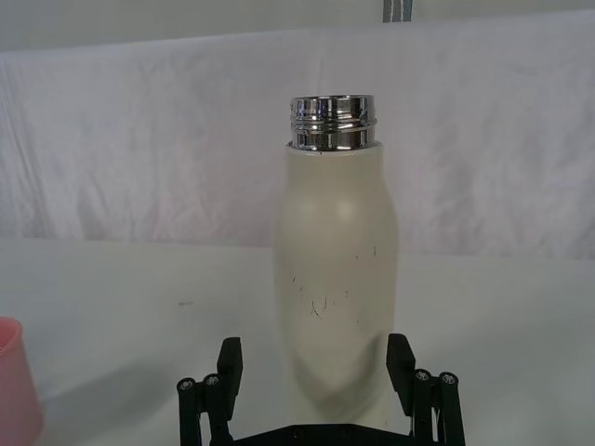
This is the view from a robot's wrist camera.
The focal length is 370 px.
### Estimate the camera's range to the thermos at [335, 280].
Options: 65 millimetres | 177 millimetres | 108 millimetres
177 millimetres

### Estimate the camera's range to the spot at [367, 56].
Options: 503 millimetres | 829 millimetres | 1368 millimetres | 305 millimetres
503 millimetres

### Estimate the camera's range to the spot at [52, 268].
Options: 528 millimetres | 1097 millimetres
528 millimetres

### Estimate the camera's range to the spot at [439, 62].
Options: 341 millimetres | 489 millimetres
489 millimetres

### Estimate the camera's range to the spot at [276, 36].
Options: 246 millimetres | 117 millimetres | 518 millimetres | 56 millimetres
518 millimetres

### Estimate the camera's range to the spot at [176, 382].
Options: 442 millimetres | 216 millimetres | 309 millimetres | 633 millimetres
309 millimetres

